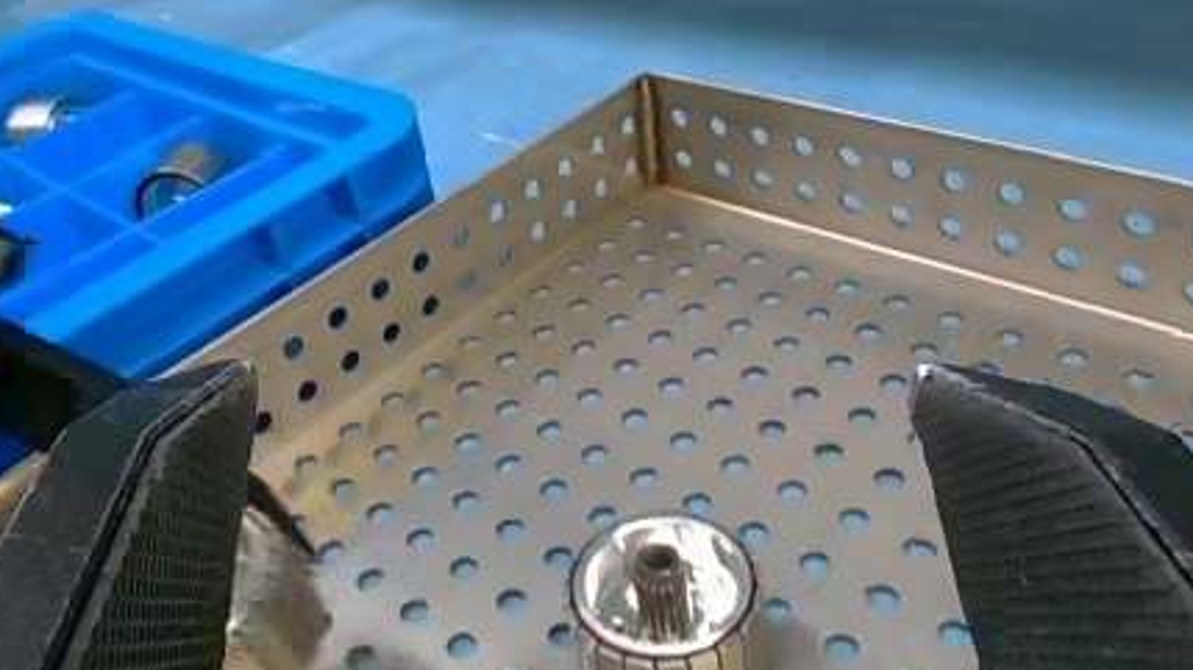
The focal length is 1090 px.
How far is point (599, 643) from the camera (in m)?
0.182
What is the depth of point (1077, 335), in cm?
25.0
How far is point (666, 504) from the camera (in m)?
0.232
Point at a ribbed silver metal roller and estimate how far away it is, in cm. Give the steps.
Pixel: (671, 629)
Edges: (580, 640), (761, 610)
Apparent size = sqrt((761 - 580)^2 + (640 - 610)^2) = 183 px
True size: about 3.1 cm
Depth = focal length * true size / apparent size = 1090 * 3.1 / 183 = 18.5 cm
